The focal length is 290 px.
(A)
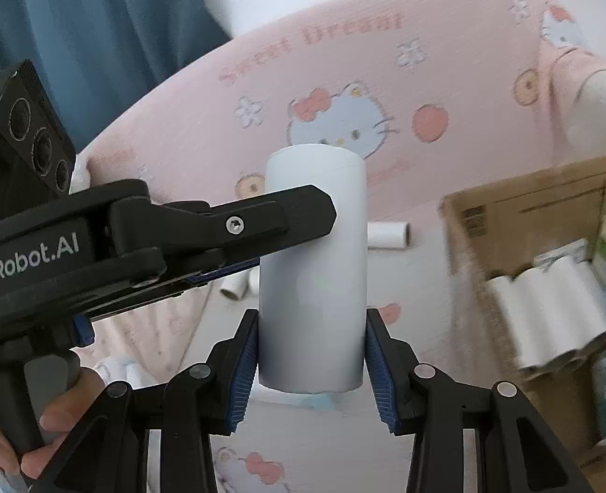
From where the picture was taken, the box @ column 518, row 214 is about 19.2 cm away.
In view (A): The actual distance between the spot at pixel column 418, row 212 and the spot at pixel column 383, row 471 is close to 40.3 cm.
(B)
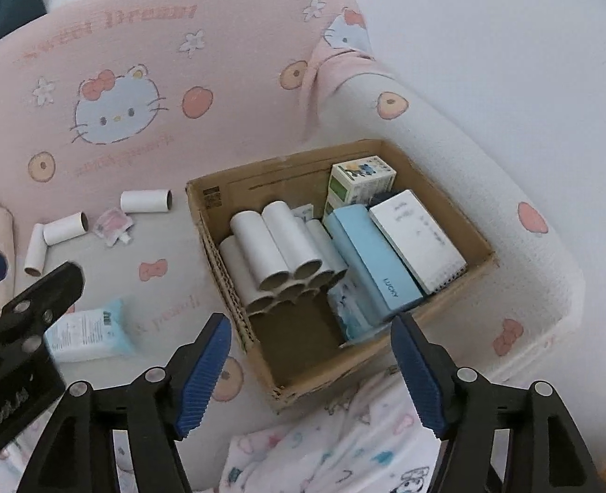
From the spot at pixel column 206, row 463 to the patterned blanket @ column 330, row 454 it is 17.0 cm.
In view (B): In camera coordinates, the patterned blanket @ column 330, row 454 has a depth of 23.1 cm.
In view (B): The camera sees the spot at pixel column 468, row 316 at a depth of 32.9 cm.
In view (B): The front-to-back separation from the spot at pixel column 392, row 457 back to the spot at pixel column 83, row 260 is 19.1 cm.
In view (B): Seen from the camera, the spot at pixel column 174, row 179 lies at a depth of 53.0 cm.
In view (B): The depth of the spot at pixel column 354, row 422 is 24.8 cm.
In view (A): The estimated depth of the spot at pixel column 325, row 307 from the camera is 9.5 cm.
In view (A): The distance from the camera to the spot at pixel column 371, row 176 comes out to 47.7 cm.
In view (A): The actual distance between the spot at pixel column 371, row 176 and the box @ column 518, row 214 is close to 30.7 cm.
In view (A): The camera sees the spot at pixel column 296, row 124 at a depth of 46.2 cm.
